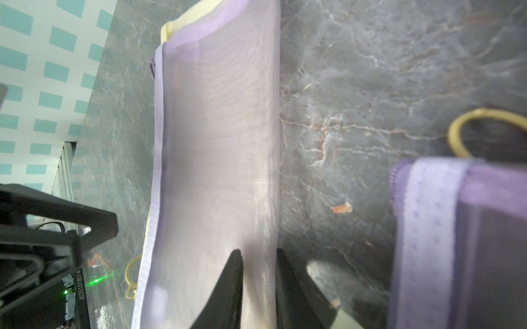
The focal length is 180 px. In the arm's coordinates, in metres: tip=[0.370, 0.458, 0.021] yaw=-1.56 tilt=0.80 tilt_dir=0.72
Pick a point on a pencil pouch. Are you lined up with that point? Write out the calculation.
Pencil pouch: pixel (217, 143)
Going straight down, the gripper lands at: (262, 263)
Offset right in the image ~ -0.032 m
Offset up in the image ~ 0.062 m
Image right, in the arm's axes = (cos(yaw), sin(yaw)) = (cos(-1.56), sin(-1.56)) = (0.011, -1.000)
Image up, in the arm's axes = (-sin(yaw), cos(yaw)) = (1.000, 0.011)
Move = offset right * image right + offset up * image up = -0.032 * (0.011, -1.000) + 0.062 * (1.000, 0.011) = (0.062, 0.033) m
New position = tip + move = (0.370, 0.458) + (0.062, 0.033) = (0.432, 0.491) m
Distance to move = sqrt(0.062**2 + 0.033**2) = 0.070 m
Lined up (within 0.02 m)? 0.070 >= 0.02, so no
